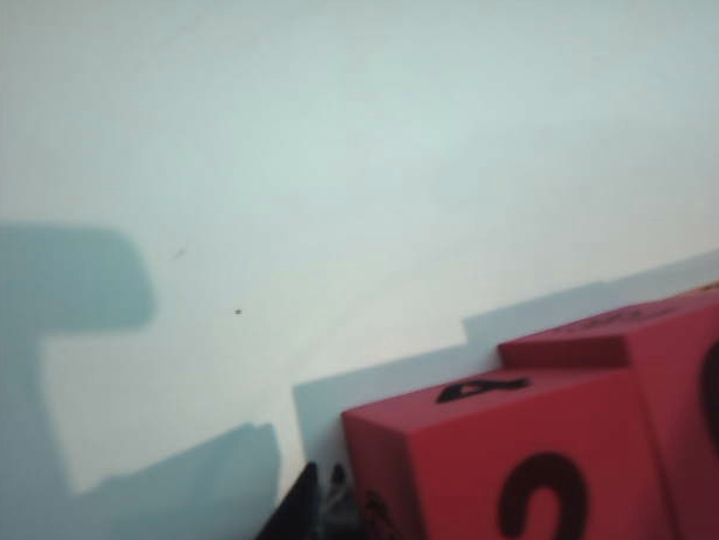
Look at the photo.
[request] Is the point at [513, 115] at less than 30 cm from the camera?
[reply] yes
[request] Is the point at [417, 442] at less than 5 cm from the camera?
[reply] no
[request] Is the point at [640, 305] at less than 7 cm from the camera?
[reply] no
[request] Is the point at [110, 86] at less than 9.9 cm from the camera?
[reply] no
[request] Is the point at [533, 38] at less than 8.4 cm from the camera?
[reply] no
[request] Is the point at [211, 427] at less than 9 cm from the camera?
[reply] no
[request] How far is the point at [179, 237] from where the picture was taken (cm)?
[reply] 13.8 cm
